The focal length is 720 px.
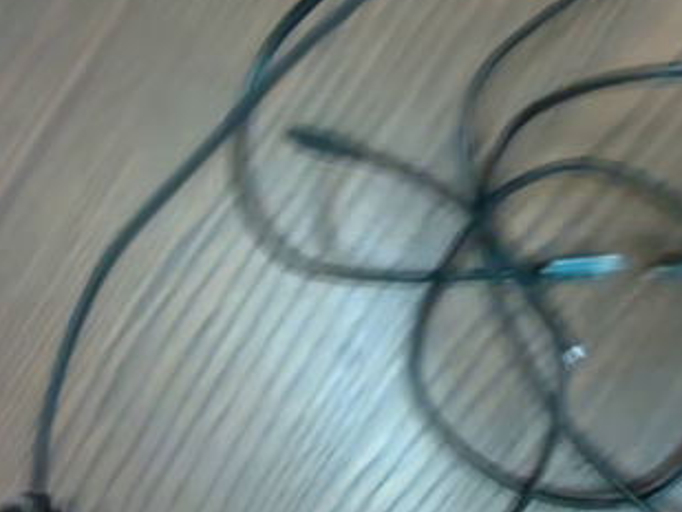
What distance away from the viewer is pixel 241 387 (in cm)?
33.3

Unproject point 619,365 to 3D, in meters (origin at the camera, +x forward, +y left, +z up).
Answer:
(0.300, -0.121, -0.048)

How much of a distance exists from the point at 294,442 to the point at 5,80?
220 mm

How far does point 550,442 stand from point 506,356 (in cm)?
4.2

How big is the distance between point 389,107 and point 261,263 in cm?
9.2

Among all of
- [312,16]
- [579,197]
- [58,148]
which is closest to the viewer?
[579,197]

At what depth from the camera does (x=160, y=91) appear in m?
0.345

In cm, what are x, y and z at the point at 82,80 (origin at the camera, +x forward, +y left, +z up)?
(35.3, 12.0, 8.2)

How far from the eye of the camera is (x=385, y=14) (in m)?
0.326

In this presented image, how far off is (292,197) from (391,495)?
142 mm

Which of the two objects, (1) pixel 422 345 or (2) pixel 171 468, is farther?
(2) pixel 171 468

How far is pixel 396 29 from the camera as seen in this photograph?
0.325m

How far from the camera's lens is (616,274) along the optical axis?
11.87 inches

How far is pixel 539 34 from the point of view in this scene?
312mm

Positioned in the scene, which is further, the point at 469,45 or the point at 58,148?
the point at 58,148

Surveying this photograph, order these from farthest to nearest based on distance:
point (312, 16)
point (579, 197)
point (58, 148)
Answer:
point (58, 148), point (312, 16), point (579, 197)

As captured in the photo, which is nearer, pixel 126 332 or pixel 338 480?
pixel 338 480

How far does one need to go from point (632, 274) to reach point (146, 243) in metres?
0.221

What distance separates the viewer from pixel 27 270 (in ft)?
1.164

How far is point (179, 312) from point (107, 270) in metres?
0.040

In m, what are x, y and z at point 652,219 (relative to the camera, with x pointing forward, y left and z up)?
(0.299, -0.136, 0.016)

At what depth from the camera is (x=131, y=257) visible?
0.345 metres

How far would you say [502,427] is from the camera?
0.309m
